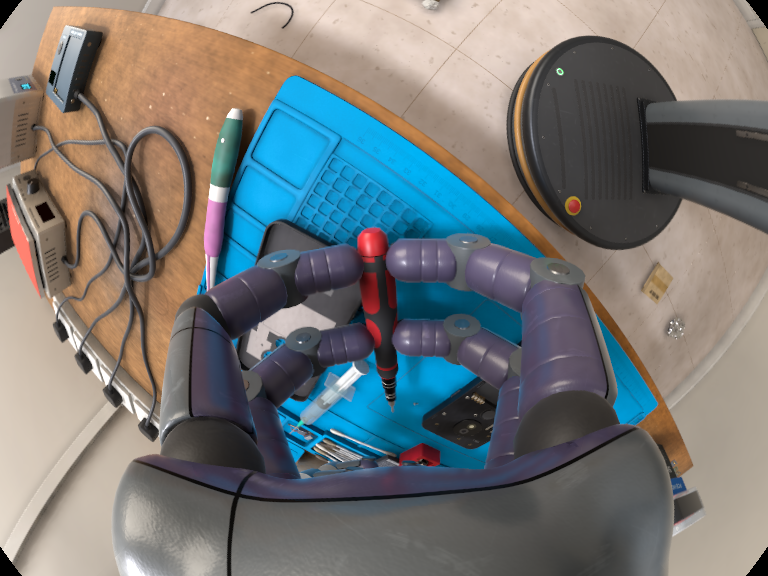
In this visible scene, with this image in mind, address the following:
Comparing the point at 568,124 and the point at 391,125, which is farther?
the point at 568,124

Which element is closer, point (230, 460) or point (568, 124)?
point (230, 460)

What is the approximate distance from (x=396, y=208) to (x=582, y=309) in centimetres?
10.9

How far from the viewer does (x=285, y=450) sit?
8.4 cm

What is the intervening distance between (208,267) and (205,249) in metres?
0.014

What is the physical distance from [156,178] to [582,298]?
275mm

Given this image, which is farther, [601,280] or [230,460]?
[601,280]

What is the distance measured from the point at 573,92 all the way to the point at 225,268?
2.451ft

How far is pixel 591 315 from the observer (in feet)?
0.200

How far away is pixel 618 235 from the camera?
1.807ft

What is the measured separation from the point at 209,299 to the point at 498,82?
943 mm

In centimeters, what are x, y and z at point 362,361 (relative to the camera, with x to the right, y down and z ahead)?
(-1.6, 5.4, 19.9)

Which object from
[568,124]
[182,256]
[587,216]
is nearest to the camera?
[182,256]

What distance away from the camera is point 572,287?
2.83 inches

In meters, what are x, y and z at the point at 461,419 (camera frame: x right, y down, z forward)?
(0.063, 0.107, 0.205)

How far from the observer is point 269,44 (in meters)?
0.659

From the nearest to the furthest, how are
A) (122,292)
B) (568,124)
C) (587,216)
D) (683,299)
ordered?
(122,292) < (568,124) < (587,216) < (683,299)

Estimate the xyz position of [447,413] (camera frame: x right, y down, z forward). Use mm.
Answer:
(51, 100, 203)

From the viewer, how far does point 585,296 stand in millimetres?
70

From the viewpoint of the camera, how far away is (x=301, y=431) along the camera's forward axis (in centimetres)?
25.6

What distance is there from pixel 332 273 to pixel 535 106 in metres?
0.644

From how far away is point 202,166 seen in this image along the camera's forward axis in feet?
0.501

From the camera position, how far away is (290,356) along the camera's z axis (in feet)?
0.401
